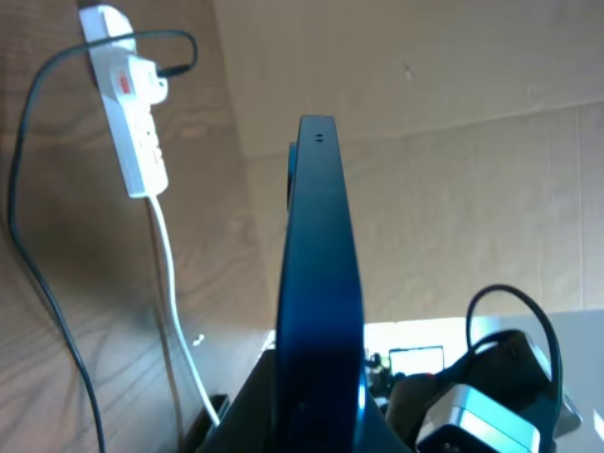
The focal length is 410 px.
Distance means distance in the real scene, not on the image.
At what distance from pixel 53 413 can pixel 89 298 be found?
0.102 m

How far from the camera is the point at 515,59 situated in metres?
0.730

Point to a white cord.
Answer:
[171, 302]

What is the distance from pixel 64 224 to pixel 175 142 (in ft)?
0.854

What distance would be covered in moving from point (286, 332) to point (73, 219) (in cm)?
39.1

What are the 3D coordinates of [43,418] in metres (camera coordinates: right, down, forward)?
(-0.208, 0.155, 0.329)

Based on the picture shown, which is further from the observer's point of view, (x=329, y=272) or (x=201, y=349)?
(x=201, y=349)

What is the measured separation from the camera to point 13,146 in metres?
0.332

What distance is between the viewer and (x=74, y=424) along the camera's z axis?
359 mm

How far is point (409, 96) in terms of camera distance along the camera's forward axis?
2.577ft

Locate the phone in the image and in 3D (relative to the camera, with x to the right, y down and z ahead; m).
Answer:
[317,252], at (0.003, 0.005, 0.074)

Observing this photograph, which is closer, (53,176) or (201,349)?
(53,176)

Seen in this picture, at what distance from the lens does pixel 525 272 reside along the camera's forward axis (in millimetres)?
821

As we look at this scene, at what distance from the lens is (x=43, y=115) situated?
0.365 m

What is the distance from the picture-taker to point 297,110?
84.0 centimetres

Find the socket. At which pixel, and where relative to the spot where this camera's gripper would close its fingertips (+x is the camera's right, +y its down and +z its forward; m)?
(134, 112), offset (-0.190, -0.162, 0.367)

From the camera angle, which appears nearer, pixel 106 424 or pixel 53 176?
pixel 53 176

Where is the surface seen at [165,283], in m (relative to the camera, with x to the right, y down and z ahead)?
(-0.177, 0.074, 0.532)

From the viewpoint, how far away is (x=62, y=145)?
0.384 metres

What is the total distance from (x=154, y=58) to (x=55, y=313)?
1.248 ft
